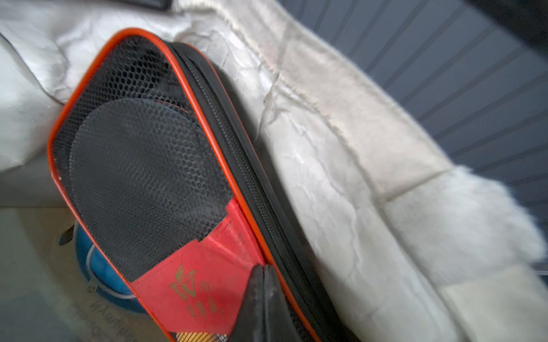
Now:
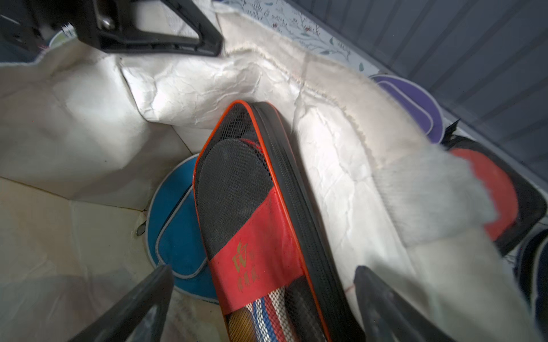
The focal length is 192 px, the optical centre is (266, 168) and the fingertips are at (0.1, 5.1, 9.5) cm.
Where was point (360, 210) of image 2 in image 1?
[368, 240]
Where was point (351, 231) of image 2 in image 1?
[362, 264]
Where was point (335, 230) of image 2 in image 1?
[340, 261]
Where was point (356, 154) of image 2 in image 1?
[350, 174]
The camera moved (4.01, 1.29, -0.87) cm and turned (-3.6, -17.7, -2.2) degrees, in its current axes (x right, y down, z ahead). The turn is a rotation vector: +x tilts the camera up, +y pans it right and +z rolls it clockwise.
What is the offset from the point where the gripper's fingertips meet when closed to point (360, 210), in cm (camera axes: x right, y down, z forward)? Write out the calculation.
Match in image 1: (368, 240)
Lens distortion: small
Without the rotation = (368, 240) rotated by (3.6, 17.7, 2.2) degrees = (454, 249)
Parallax in x = 454 - 360 = 94 px
Pixels from centre = 454 - 266 = 188 px
Depth = (focal length * move right - pixels from centre * move ahead) / parallax = (192 * 4.01 - 188 * (-0.87)) / 94 = (769.92 - (-163.56)) / 94 = 933.48 / 94 = 9.9 cm
Right of the camera ~ 4.9 cm
Down from the camera ~ 2.0 cm
Offset = (right, down, depth) - fingertips = (4.9, 2.0, 9.9) - (0.1, 5.1, 9.5) = (4.8, -3.1, 0.4) cm
Between the fingers? no
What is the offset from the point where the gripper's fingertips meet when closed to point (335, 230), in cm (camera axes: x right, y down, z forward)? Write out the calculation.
Match in image 1: (340, 261)
Lens distortion: small
Without the rotation = (340, 261) rotated by (3.6, 17.7, 2.2) degrees = (412, 267)
Parallax in x = 412 - 335 = 77 px
Pixels from centre = 412 - 266 = 146 px
Depth = (focal length * move right - pixels from centre * move ahead) / parallax = (192 * 4.01 - 146 * (-0.87)) / 77 = (769.92 - (-127.02)) / 77 = 896.94 / 77 = 11.6 cm
Right of the camera ~ 4.2 cm
Down from the camera ~ 3.5 cm
Offset = (right, down, depth) - fingertips = (4.2, 3.5, 11.6) - (0.1, 5.1, 9.5) = (4.1, -1.6, 2.1) cm
Between the fingers? no
